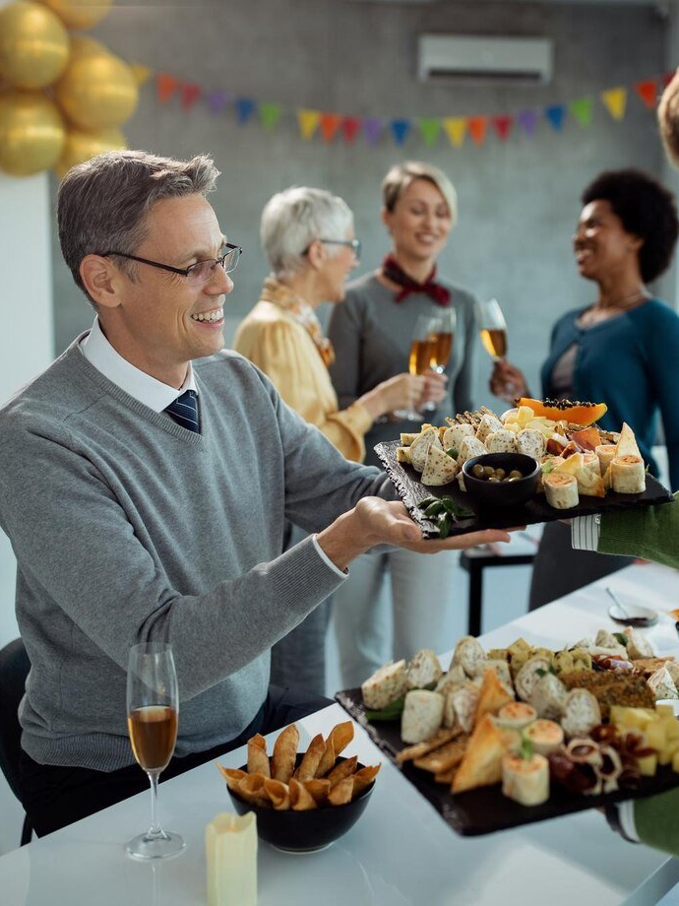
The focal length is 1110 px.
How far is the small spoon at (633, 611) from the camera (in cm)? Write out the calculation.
Edges: (605, 589), (658, 618)
Real span across the line of sight: about 12.9 cm
Span in the image = sqrt((658 - 605)^2 + (618 - 589)^2) = 60 px
Depth = focal length * real span / span in the image = 1110 * 12.9 / 60 = 238.7 cm
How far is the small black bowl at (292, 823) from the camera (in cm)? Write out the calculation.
Edges: (228, 795), (373, 790)
Real span across the line of sight: about 19.0 cm
Span in the image = sqrt((373 - 228)^2 + (795 - 790)^2) = 145 px
Depth = focal length * real span / span in the image = 1110 * 19.0 / 145 = 145.4 cm
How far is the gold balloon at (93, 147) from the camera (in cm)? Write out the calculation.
Edges: (54, 171), (125, 137)
Real span across the line of sight: about 30.6 cm
Span in the image = sqrt((125 - 54)^2 + (171 - 137)^2) = 79 px
Depth = focal length * real span / span in the image = 1110 * 30.6 / 79 = 429.9 cm
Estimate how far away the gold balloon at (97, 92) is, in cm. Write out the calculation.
Edges: (55, 92), (139, 92)
Real span across the line of sight: about 32.4 cm
Span in the image = 139 - 55 = 84 px
Depth = focal length * real span / span in the image = 1110 * 32.4 / 84 = 428.1 cm
